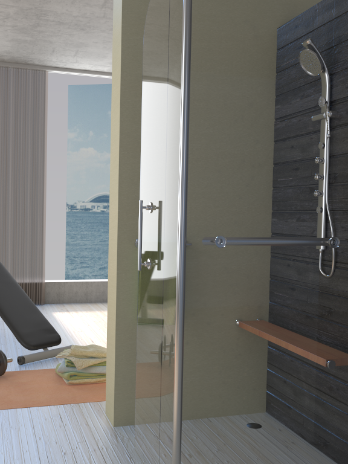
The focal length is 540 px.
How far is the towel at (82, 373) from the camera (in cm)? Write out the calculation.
Endpoints: (55, 368), (105, 376)
Actual size ≈ 34.3 cm
Apparent size = √((105 - 55)² + (376 - 368)²) = 51 px
Depth = focal length × actual size / apparent size = 540 × 34.3 / 51 = 363.2 cm
